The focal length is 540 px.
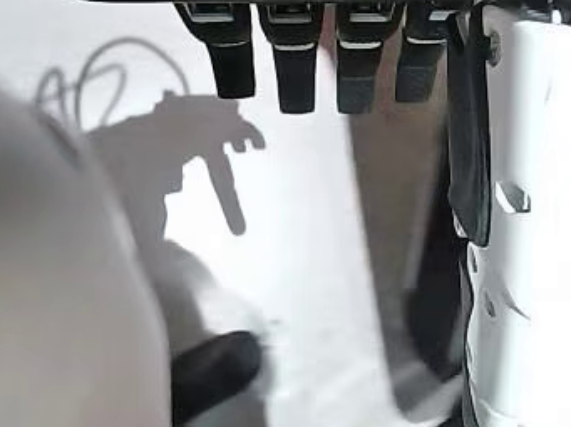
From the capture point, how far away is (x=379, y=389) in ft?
1.403

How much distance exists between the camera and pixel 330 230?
0.441m

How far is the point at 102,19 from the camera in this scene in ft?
1.765

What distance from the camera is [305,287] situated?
0.437 m

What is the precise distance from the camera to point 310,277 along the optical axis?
438mm

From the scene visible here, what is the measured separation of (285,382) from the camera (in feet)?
1.413
